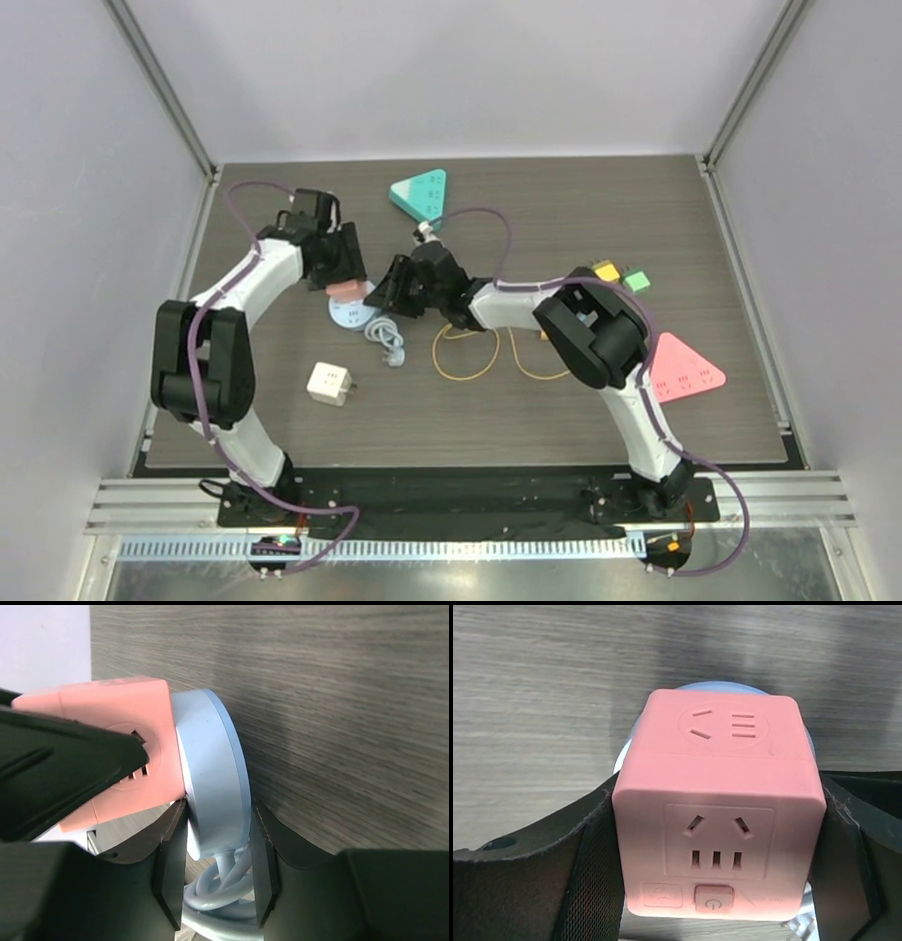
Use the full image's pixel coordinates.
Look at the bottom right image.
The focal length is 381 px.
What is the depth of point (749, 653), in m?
0.203
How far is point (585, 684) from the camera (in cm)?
19.0
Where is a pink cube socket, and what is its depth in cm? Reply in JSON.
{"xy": [720, 797], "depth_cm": 9.9}
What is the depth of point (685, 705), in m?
0.131
